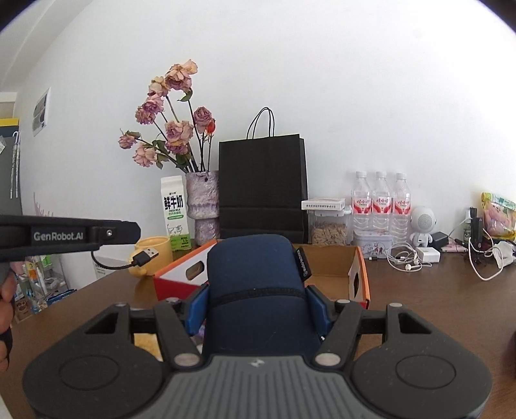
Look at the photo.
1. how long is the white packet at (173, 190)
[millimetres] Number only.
232
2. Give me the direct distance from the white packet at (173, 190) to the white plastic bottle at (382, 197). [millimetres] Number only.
618
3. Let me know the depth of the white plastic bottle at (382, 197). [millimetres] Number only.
613
